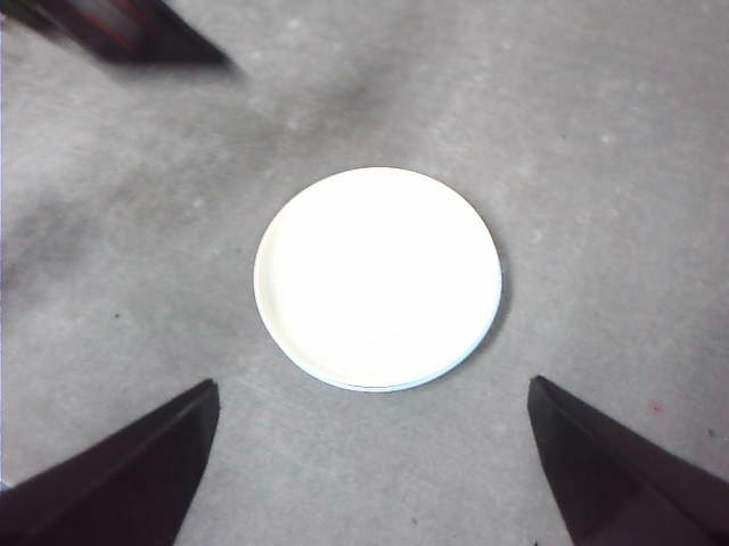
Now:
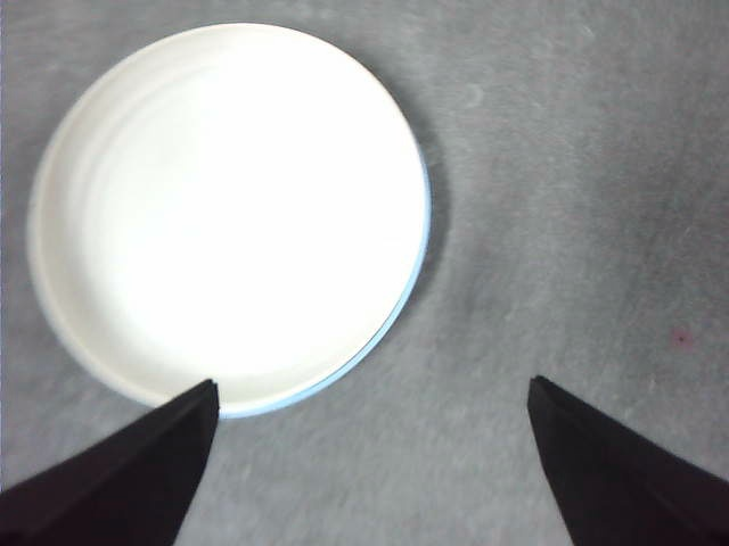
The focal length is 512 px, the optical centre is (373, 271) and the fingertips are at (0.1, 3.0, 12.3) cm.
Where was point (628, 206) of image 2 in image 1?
[629, 320]
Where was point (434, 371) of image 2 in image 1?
[487, 398]
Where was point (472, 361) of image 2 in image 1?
[514, 396]
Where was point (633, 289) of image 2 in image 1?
[627, 371]
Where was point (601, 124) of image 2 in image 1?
[617, 268]
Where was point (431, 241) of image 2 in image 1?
[495, 317]
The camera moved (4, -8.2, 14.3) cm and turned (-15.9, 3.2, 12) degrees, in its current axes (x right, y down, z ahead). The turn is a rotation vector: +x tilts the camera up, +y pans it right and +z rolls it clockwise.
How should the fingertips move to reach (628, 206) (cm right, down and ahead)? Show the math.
In image 1: (629, 320)
Lens distortion: small
Without the rotation = (629, 320) rotated by (15.9, -3.2, -12) degrees = (590, 126)
Parallax in y = 126 − 206 = -80 px
Pixels from centre = 126 − 271 = -145 px
Depth = (focal length × move down − pixels from centre × move ahead) ÷ parallax = (512 × (-8.2) − (-145) × 14.3) ÷ (-80) = (-4198.4 − (-2073.5)) ÷ (-80) = -2124.9 ÷ (-80) = 26.6 cm
Right of the camera = (x − centre x) × depth ÷ focal length = (628 − 373) × 26.6 ÷ 512 = 13.2 cm
Down from the camera = (y − centre y) × depth ÷ focal length = (206 − 271) × 26.6 ÷ 512 = -3.4 cm
Offset = (right, down, depth) − fingertips = (13.2, -3.4, 26.6) − (0.1, 3.0, 12.3) = (13.1, -6.4, 14.3) cm
Would closing now pinch that exact spot? no
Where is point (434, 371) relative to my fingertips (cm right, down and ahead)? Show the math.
In image 1: (487, 398)
Lens distortion: small
Without the rotation = (487, 398) rotated by (15.9, -3.2, -12) degrees = (464, 231)
Parallax in y = 231 − 371 = -140 px
Pixels from centre = 231 − 271 = -40 px
Depth = (focal length × move down − pixels from centre × move ahead) ÷ parallax = (512 × (-8.2) − (-40) × 14.3) ÷ (-140) = (-4198.4 − (-572)) ÷ (-140) = -3626.4 ÷ (-140) = 25.9 cm
Right of the camera = (x − centre x) × depth ÷ focal length = (434 − 373) × 25.9 ÷ 512 = 3.1 cm
Down from the camera = (y − centre y) × depth ÷ focal length = (371 − 271) × 25.9 ÷ 512 = 5.1 cm
Offset = (right, down, depth) − fingertips = (3.1, 5.1, 25.9) − (0.1, 3.0, 12.3) = (3.0, 2.1, 13.6) cm
Would closing now pinch that exact spot? no
